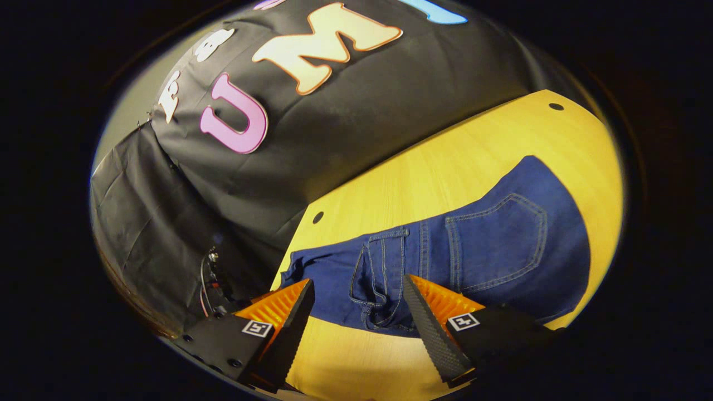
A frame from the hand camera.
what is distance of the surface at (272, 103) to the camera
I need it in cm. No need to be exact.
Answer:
Roughly 37 cm.
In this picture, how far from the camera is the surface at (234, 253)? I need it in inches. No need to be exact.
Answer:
Roughly 25 in.
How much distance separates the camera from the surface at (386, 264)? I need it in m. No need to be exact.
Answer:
Roughly 0.26 m.
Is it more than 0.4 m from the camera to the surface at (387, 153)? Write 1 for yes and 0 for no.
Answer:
1
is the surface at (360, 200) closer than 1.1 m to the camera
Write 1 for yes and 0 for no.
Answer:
1
